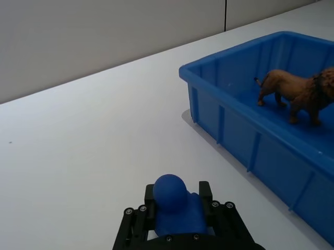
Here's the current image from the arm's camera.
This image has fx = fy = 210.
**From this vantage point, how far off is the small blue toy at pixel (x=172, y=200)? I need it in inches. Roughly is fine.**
The z-distance from the camera to the small blue toy at pixel (x=172, y=200) is 6 inches.

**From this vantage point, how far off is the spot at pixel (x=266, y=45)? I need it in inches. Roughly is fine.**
The z-distance from the camera to the spot at pixel (x=266, y=45) is 11 inches.

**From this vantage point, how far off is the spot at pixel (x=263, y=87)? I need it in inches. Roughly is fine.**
The z-distance from the camera to the spot at pixel (x=263, y=87) is 10 inches.

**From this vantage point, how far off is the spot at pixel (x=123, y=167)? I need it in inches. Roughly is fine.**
The z-distance from the camera to the spot at pixel (x=123, y=167) is 9 inches.

